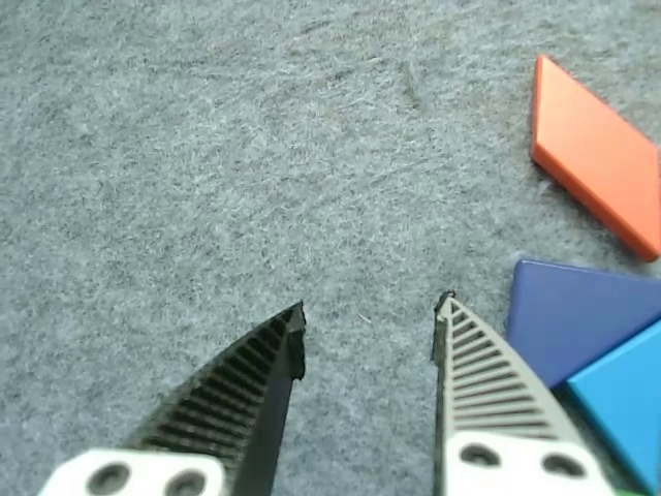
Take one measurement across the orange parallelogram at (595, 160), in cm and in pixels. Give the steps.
Real span ≈ 2.7 cm
Endpoints: (569, 189), (629, 124)
Span in the image = √((629 − 569)² + (189 − 124)²) = 88 px
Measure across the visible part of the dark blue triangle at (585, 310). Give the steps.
Real span ≈ 2.9 cm
Endpoints: (576, 372), (591, 269)
Span in the image = √((591 − 576)² + (372 − 269)²) = 104 px
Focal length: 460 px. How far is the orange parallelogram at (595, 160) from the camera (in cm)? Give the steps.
Distance = focal length × real span / span in the image = 460 × 2.7 / 88 = 14.1 cm
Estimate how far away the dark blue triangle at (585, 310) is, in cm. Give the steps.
Distance = focal length × real span / span in the image = 460 × 2.9 / 104 = 12.8 cm
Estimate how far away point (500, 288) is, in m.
0.148
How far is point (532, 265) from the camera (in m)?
0.138
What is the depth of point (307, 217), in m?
0.168
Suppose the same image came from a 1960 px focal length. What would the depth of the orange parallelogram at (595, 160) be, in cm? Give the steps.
Distance = focal length × real span / span in the image = 1960 × 2.7 / 88 = 60.1 cm
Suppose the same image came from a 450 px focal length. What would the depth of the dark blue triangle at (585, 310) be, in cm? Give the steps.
Distance = focal length × real span / span in the image = 450 × 2.9 / 104 = 12.5 cm
